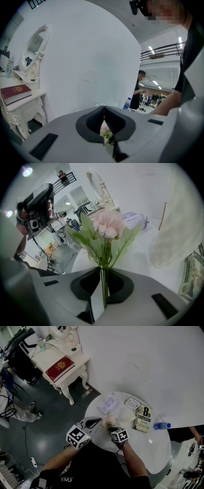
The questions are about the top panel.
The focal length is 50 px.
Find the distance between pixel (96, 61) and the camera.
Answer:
21.3 inches
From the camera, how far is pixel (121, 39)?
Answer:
24.0 inches
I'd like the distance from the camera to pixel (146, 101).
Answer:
156.4 inches
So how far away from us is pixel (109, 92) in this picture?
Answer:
24.5 inches
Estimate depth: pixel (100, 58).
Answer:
21.6 inches
